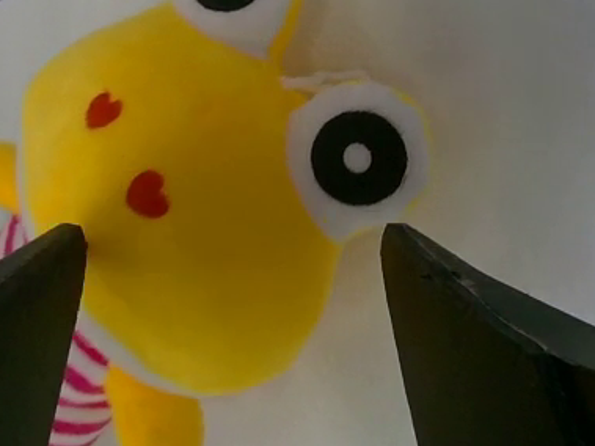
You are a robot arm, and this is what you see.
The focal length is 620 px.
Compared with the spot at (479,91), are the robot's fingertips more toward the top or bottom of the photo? Bottom
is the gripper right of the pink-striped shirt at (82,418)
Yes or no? Yes
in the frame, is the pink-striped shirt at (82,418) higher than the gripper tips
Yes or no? No
